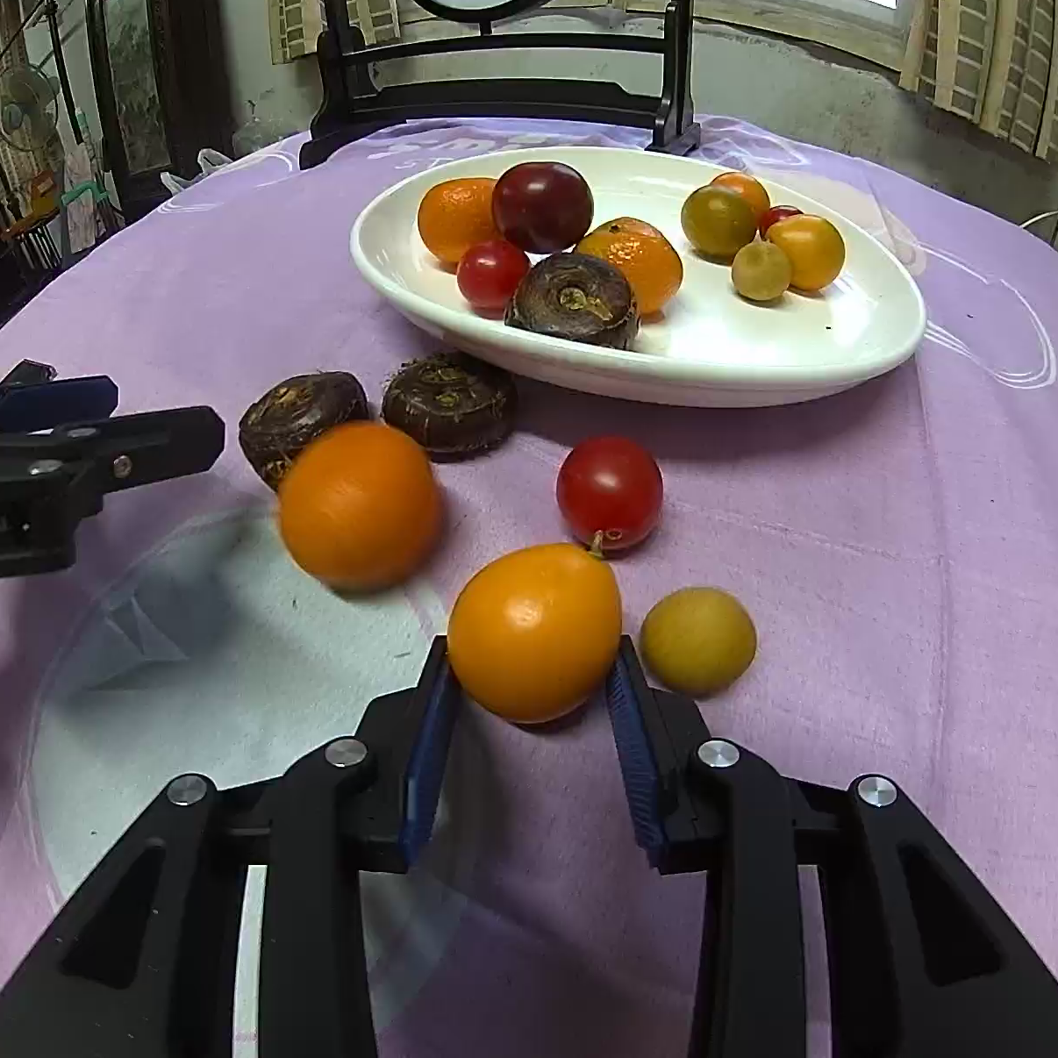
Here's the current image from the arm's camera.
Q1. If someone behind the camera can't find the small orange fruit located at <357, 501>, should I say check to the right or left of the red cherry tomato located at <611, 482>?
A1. left

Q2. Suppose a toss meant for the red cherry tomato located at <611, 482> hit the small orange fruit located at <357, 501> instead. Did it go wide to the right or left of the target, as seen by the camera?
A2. left

